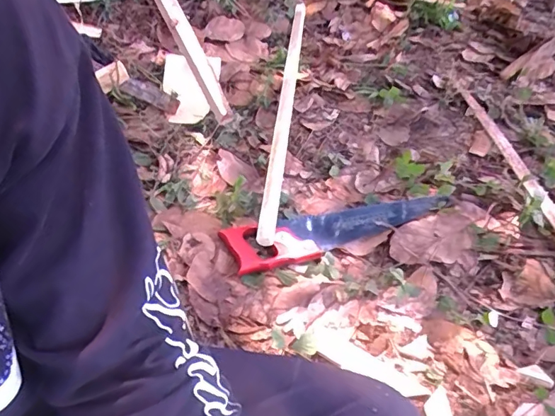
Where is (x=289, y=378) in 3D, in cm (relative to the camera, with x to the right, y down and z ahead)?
(1.1, 14.5, 41.6)

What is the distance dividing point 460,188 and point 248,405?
2.059ft

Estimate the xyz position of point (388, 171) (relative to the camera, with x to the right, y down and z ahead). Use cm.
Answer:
(20.5, -6.7, 90.3)

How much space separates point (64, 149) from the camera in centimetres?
26.4

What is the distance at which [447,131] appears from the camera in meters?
1.058

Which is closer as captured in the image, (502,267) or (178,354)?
(178,354)

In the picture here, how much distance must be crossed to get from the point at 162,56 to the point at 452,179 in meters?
0.669

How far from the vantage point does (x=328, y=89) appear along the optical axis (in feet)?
3.553

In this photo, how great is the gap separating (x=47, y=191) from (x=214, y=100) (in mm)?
680

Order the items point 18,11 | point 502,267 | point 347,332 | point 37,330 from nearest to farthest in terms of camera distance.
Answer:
point 18,11 → point 37,330 → point 347,332 → point 502,267

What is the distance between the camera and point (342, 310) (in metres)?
0.707

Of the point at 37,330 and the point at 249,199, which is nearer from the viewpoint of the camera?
the point at 37,330

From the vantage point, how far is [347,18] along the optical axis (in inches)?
51.06

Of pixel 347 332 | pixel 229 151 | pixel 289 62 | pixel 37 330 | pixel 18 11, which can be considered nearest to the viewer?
pixel 18 11

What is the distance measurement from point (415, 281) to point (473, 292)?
4.02 inches

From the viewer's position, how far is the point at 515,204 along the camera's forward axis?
847mm

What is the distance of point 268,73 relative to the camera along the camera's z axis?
3.562ft

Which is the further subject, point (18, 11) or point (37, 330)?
point (37, 330)

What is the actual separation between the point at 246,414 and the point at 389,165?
0.621 m

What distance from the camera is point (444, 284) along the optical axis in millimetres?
754

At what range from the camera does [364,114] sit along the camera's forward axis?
3.438ft

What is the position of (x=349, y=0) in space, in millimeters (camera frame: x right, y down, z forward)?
(198, -571, 1345)

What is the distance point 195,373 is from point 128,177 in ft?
0.511
